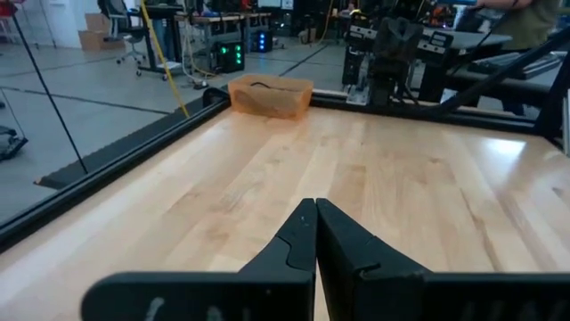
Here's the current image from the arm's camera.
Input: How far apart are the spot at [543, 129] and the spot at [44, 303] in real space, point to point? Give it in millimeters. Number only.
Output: 893
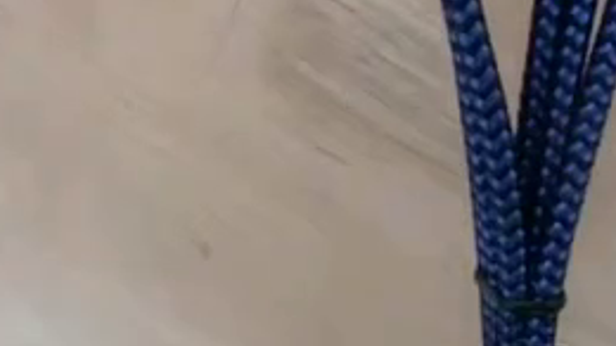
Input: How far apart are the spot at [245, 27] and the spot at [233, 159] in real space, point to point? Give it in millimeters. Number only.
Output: 28
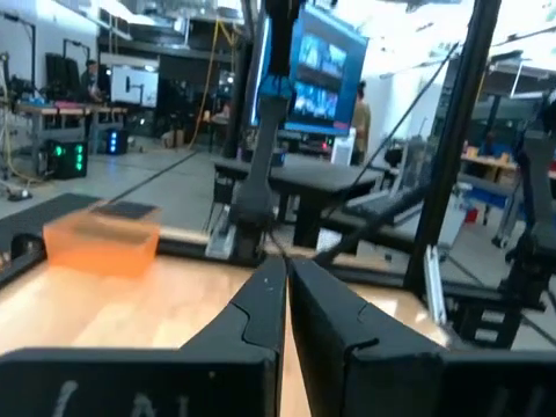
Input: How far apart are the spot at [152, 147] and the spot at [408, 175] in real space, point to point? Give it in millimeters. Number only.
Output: 4463
